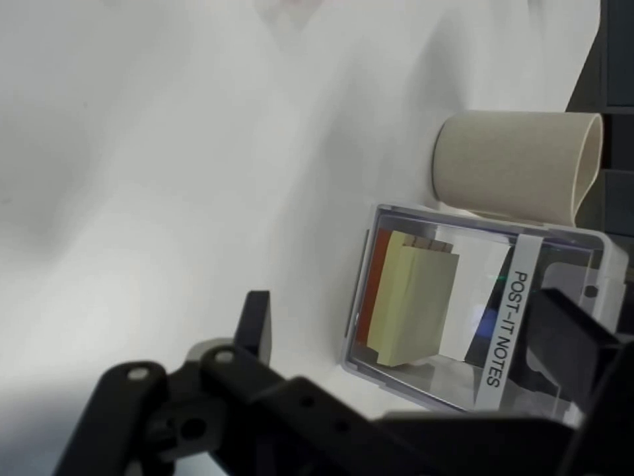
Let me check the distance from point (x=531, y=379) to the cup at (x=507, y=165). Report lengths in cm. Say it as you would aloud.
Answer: fifteen centimetres
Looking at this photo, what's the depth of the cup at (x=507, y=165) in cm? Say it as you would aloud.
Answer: thirty-four centimetres
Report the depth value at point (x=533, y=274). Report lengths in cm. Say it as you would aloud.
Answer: twenty-five centimetres
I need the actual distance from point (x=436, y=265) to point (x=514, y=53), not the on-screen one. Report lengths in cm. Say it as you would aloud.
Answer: twenty-seven centimetres
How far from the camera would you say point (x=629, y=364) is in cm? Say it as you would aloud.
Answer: eleven centimetres
